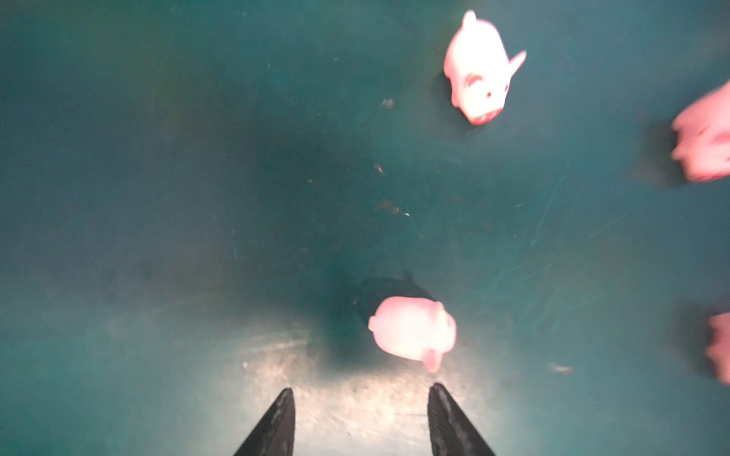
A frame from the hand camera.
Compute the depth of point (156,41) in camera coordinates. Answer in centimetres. 15.3
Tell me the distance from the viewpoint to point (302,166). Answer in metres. 0.156
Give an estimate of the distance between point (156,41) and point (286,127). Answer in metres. 0.090
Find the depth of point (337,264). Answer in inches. 6.1
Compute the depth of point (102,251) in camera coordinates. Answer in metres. 0.148
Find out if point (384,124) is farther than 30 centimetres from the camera no
